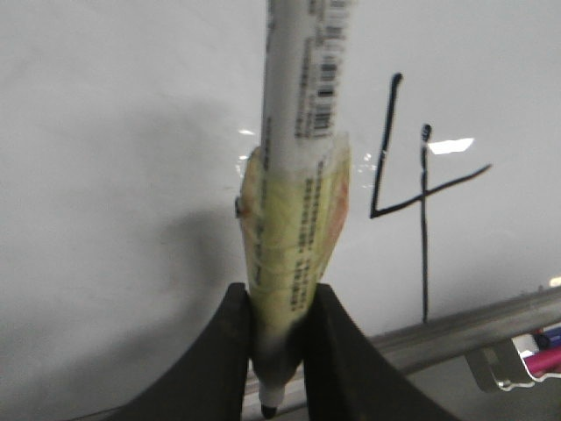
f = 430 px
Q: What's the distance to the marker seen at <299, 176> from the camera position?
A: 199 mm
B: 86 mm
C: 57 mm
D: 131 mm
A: B
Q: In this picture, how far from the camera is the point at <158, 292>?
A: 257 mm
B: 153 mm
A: B
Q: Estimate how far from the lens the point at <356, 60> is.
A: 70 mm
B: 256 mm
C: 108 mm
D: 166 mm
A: D
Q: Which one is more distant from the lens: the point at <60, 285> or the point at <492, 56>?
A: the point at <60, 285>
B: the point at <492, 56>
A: B
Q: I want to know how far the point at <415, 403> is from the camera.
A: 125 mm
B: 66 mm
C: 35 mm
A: B
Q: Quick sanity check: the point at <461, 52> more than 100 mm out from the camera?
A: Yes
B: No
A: A
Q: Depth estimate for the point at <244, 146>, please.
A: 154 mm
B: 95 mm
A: A
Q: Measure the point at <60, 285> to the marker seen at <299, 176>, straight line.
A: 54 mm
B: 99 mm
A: B
